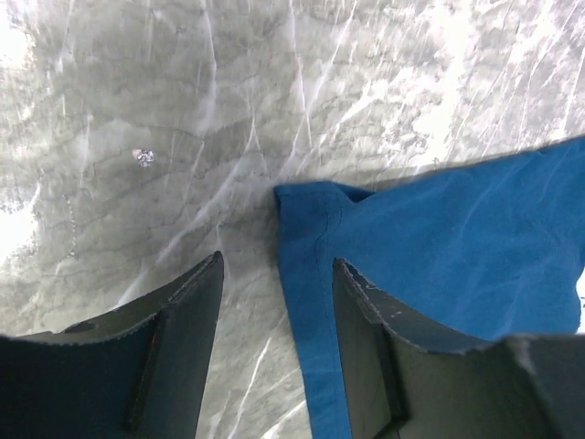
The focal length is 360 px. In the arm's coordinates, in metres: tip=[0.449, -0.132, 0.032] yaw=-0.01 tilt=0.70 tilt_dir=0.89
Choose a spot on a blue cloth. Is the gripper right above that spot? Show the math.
Blue cloth: at (478, 244)
Where the gripper would land: (261, 249)
Error right in the image ≈ 0.144 m
Error up in the image ≈ -0.023 m
Image right, in the arm's axes = (cos(yaw), sin(yaw)) = (cos(-0.01), sin(-0.01)) = (1.000, -0.010)
Image up, in the arm's axes = (-sin(yaw), cos(yaw)) = (0.010, 1.000)
Move = error right × image right + error up × image up = 0.144 × (1.000, -0.010) + (-0.023) × (0.010, 1.000) = (0.144, -0.024) m
Goal = tip + move = (0.449, -0.132) + (0.144, -0.024) = (0.593, -0.156) m
Length of the move = √(0.144² + (-0.024)²) = 0.146 m
Lined up (within 0.02 m)? 0.146 ≥ 0.02, so no
